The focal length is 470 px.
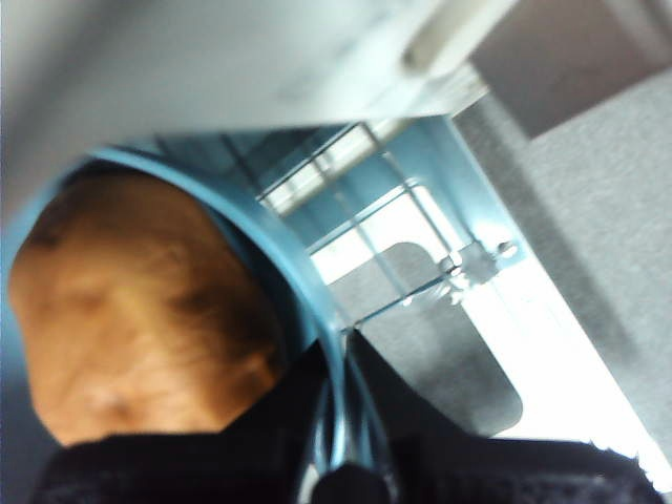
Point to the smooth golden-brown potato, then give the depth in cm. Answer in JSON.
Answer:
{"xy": [141, 310], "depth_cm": 10.3}

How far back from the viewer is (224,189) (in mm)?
105

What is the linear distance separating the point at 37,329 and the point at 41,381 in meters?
0.012

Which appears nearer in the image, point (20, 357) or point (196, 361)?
point (196, 361)

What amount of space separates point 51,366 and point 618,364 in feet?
0.731

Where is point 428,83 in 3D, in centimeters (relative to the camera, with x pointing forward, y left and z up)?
(8.9, -1.6, 3.1)

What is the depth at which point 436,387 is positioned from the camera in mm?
254

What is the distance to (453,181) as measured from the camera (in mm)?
186

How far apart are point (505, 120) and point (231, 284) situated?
0.151 m

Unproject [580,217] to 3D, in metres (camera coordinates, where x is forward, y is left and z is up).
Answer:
(0.208, -0.103, 0.014)

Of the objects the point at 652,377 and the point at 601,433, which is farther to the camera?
the point at 652,377

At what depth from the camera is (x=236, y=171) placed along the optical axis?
0.203 meters

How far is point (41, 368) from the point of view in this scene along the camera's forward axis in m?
0.109

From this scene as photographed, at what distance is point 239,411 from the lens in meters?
0.107

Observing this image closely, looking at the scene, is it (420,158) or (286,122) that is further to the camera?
(420,158)

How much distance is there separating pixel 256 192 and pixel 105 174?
0.314 feet

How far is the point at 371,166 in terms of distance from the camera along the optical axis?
195 mm

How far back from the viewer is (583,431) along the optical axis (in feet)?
0.639
